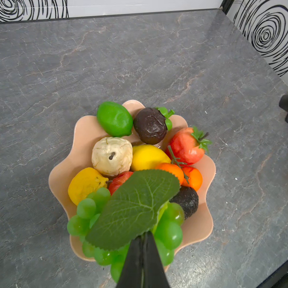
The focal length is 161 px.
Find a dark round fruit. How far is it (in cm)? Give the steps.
Location: (149, 126)
Endpoints: (142, 109), (160, 141)
Apparent size = sqrt((160 - 142)^2 + (141 - 109)^2) = 37 px
True size ≈ 5.9 cm
Distance = focal length * true size / apparent size = 161 * 5.9 / 37 = 25.7 cm
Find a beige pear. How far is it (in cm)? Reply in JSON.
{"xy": [112, 156], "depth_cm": 21.4}
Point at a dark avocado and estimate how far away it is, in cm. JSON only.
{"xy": [186, 201], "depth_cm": 22.5}
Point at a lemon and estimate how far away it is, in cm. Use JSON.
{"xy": [147, 157], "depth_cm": 26.1}
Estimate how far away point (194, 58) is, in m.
0.49
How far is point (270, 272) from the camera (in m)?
0.29
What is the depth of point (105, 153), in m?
0.22
